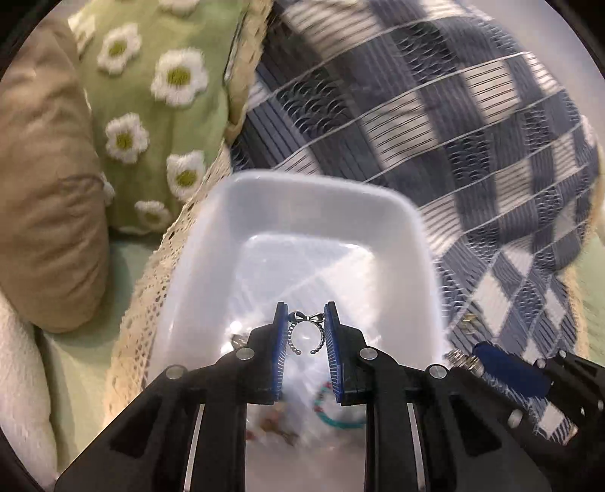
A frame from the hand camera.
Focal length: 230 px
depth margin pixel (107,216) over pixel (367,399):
13.3 centimeters.
